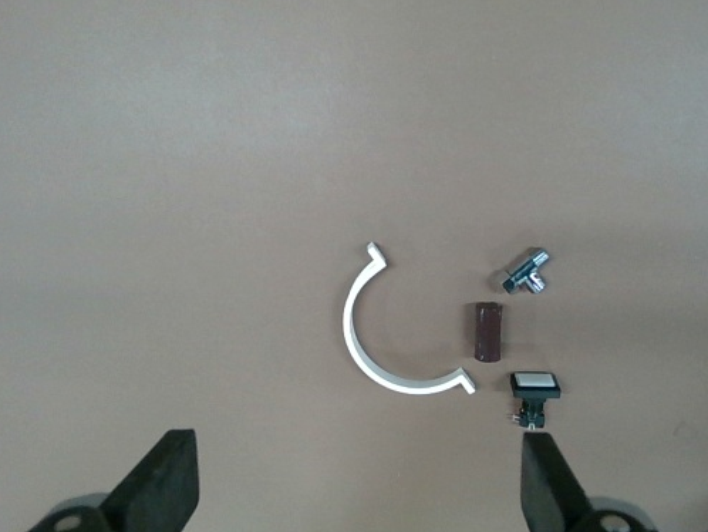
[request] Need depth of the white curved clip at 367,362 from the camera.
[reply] That's 24.3 in.
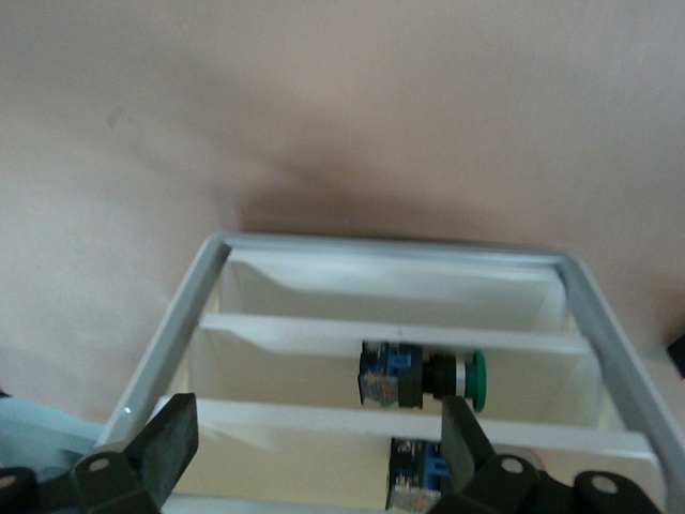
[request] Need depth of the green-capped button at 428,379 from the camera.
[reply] That's 10.1 in.
